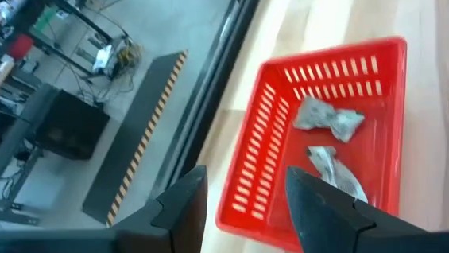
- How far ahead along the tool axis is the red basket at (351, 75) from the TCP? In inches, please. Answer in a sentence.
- The remaining forward travel before the fingers are even with the red basket at (351, 75) is 4.6 in.
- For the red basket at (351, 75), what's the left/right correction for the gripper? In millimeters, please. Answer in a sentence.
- I need to move sideways to line up with the red basket at (351, 75), and the move is 94 mm right.
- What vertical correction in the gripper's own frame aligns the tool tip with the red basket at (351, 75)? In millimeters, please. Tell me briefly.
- Go 28 mm up.
